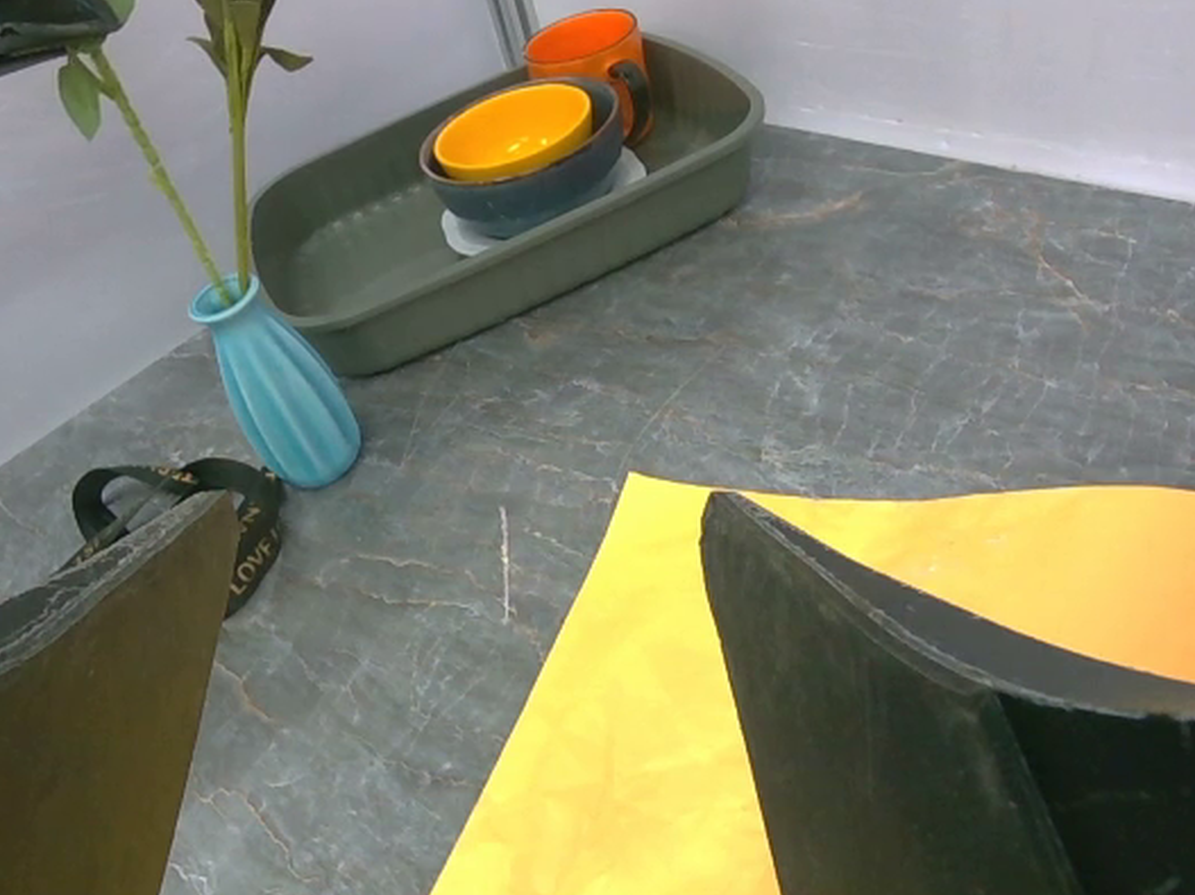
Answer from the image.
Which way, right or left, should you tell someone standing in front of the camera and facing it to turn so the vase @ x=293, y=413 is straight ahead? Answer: Right
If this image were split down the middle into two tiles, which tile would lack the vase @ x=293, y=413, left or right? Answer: Right
